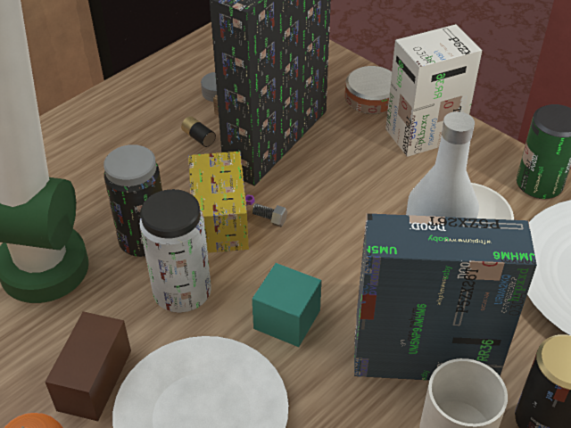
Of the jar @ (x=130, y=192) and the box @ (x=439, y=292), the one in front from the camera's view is the box.
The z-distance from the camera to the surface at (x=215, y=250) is one hundred ten centimetres.
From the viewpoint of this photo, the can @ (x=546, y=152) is one hundred ten centimetres away.
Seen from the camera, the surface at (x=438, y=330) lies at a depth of eighty-nine centimetres.
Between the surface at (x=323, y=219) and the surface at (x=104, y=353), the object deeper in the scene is the surface at (x=323, y=219).
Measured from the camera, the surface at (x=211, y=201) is one hundred seven centimetres away.
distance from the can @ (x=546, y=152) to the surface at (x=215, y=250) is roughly forty-six centimetres
